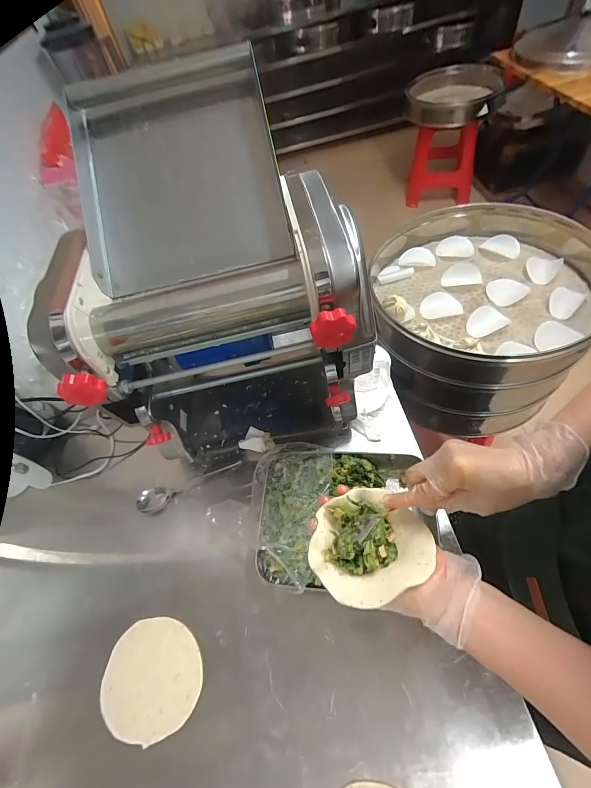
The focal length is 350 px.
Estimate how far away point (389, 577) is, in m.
0.334
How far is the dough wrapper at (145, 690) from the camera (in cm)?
47.2
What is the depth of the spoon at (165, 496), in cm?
60.7
